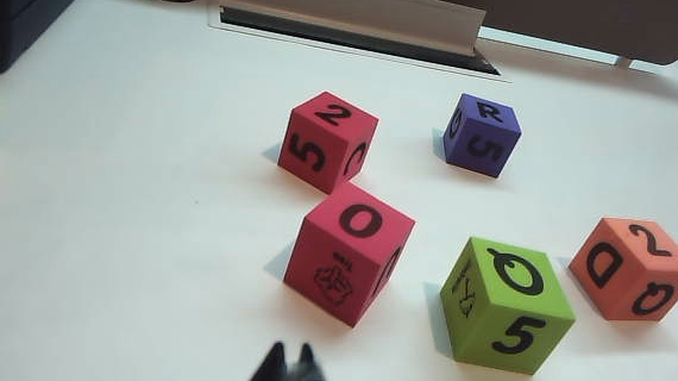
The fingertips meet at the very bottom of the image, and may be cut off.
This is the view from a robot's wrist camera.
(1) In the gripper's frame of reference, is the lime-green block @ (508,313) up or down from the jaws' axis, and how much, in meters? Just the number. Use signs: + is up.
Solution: -0.136
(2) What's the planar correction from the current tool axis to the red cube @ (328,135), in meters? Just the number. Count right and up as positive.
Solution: (-0.004, -0.098)
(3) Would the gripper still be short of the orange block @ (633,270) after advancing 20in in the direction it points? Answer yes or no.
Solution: no
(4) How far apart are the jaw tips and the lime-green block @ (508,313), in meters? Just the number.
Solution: 0.220
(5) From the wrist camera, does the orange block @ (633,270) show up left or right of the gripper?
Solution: right
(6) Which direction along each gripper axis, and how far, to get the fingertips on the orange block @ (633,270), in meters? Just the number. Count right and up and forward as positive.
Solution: (0.199, -0.166, 0.212)
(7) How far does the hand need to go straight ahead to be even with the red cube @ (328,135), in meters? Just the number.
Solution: 0.274
